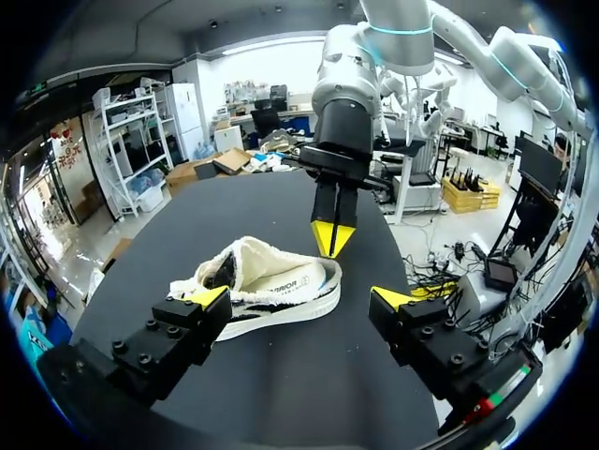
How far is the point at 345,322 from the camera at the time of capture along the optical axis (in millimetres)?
234

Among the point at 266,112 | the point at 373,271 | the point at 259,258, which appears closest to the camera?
the point at 259,258

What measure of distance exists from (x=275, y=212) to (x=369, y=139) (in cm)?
31.5

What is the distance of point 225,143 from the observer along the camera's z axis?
11.844 ft

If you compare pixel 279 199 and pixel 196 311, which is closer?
pixel 196 311

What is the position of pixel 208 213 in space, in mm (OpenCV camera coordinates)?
(-257, -18, 505)

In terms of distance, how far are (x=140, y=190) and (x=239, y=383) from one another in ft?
10.977

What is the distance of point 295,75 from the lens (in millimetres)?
3618

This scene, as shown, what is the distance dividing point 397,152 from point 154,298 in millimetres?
1432

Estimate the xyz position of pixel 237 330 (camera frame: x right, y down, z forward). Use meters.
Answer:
(-0.085, 0.145, 0.222)

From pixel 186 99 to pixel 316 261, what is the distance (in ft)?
14.827

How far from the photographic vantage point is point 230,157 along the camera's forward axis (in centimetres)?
146.2

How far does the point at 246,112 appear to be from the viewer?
13.860 feet

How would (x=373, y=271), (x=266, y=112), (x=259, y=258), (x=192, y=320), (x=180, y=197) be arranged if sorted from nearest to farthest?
(x=192, y=320) < (x=259, y=258) < (x=373, y=271) < (x=180, y=197) < (x=266, y=112)

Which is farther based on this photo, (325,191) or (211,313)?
(325,191)

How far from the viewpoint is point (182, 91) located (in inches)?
112.96

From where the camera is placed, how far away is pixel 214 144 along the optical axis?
3820mm

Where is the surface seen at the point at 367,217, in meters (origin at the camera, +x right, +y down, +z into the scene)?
(0.146, -0.004, 0.422)

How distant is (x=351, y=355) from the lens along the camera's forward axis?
0.635 ft

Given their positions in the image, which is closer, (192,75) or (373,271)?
(373,271)

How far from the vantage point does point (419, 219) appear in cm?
160.0

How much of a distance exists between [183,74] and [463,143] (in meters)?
6.205

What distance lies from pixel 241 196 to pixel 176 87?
4.029 m
